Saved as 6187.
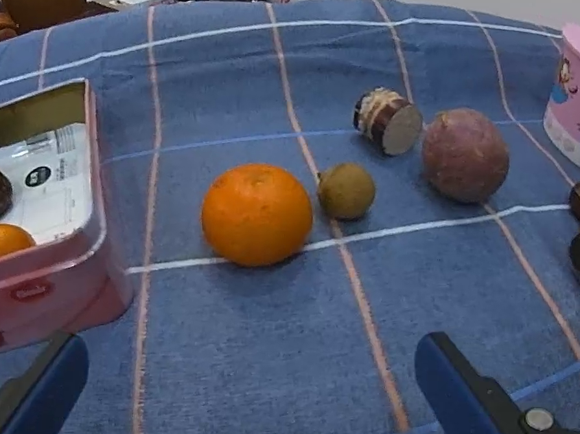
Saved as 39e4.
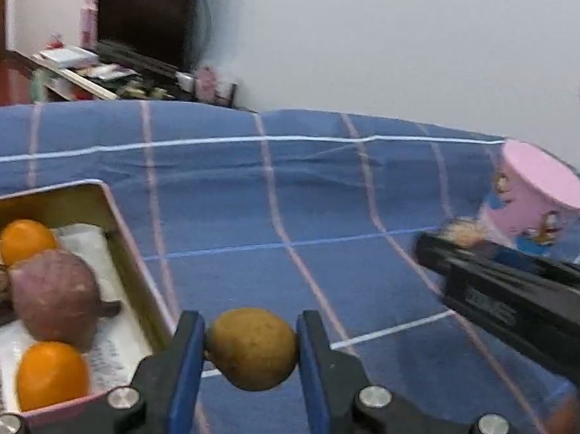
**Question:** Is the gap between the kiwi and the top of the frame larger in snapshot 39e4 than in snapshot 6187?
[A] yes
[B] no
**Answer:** A

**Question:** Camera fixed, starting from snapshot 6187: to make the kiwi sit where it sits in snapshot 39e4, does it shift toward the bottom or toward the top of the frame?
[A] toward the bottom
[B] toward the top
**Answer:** A

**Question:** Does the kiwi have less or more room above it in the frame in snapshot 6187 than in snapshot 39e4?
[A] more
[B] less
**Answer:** B

